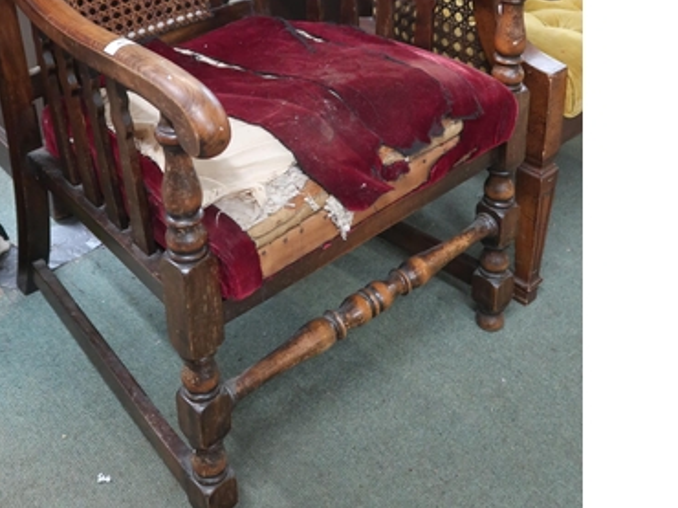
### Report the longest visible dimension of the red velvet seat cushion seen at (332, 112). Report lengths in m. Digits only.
0.62

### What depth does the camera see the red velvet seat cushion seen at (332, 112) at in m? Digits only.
1.80

